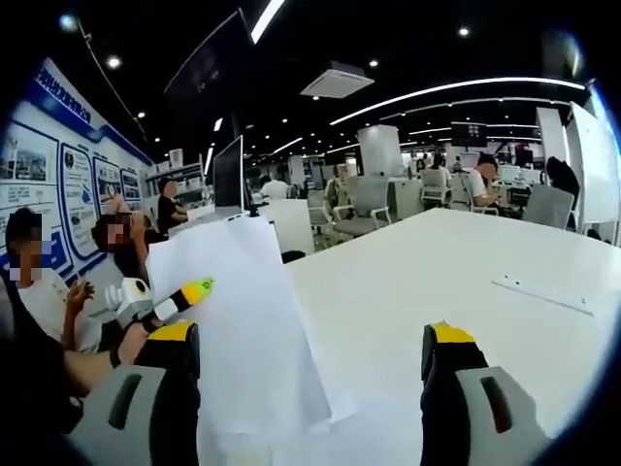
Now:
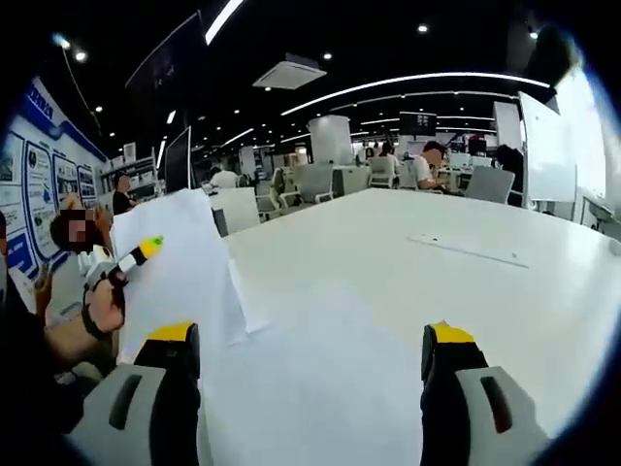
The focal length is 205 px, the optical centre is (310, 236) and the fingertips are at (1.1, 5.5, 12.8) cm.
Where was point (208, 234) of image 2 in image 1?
[270, 272]
